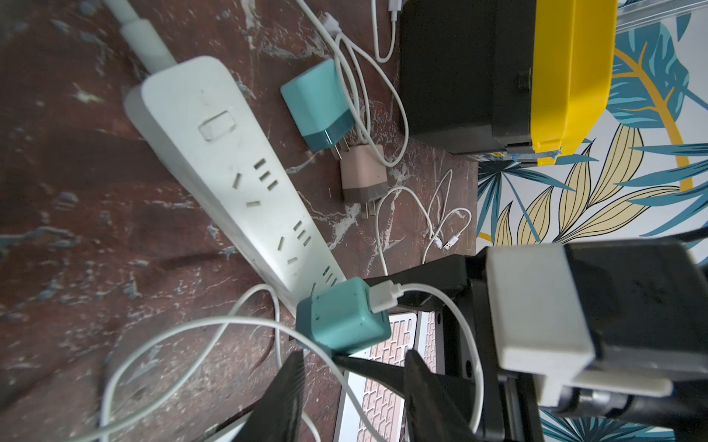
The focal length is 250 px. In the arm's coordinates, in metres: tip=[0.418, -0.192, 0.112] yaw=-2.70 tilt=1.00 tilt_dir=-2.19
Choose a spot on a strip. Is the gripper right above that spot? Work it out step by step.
Strip: pixel (214, 153)
Spot straight below the gripper: (250, 314)
Offset right in the image ≈ -0.020 m
Offset up in the image ≈ 0.078 m
Image right, in the arm's axes = (cos(yaw), sin(yaw)) = (cos(-2.70), sin(-2.70)) = (-0.904, -0.427)
Image up, in the arm's axes = (-sin(yaw), cos(yaw)) = (0.427, -0.904)
Move = offset right × image right + offset up × image up = -0.020 × (-0.904, -0.427) + 0.078 × (0.427, -0.904) = (0.051, -0.062) m
New position = tip + move = (0.418, -0.192) + (0.051, -0.062) = (0.469, -0.254) m
Distance to move = √(0.051² + (-0.062)²) = 0.080 m
Lined up (within 0.02 m)? 0.080 ≥ 0.02, so no
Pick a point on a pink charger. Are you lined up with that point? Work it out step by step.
Pink charger: pixel (364, 176)
Spot straight below the gripper: (250, 314)
Offset right in the image ≈ 0.099 m
Offset up in the image ≈ 0.078 m
Image right, in the arm's axes = (cos(yaw), sin(yaw)) = (cos(-2.70), sin(-2.70)) = (-0.904, -0.427)
Image up, in the arm's axes = (-sin(yaw), cos(yaw)) = (0.427, -0.904)
Move = offset right × image right + offset up × image up = 0.099 × (-0.904, -0.427) + 0.078 × (0.427, -0.904) = (-0.056, -0.113) m
New position = tip + move = (0.418, -0.192) + (-0.056, -0.113) = (0.362, -0.305) m
Distance to move = √((-0.056)² + (-0.113)²) = 0.126 m
Lined up (within 0.02 m)? 0.126 ≥ 0.02, so no
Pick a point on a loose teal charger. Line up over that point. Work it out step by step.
Loose teal charger: pixel (317, 103)
Spot straight below the gripper: (250, 314)
Offset right in the image ≈ 0.045 m
Offset up in the image ≈ 0.118 m
Image right, in the arm's axes = (cos(yaw), sin(yaw)) = (cos(-2.70), sin(-2.70)) = (-0.904, -0.427)
Image up, in the arm's axes = (-sin(yaw), cos(yaw)) = (0.427, -0.904)
Move = offset right × image right + offset up × image up = 0.045 × (-0.904, -0.427) + 0.118 × (0.427, -0.904) = (0.010, -0.126) m
New position = tip + move = (0.418, -0.192) + (0.010, -0.126) = (0.428, -0.318) m
Distance to move = √(0.010² + (-0.126)²) = 0.126 m
Lined up already (within 0.02 m)? 0.126 ≥ 0.02, so no
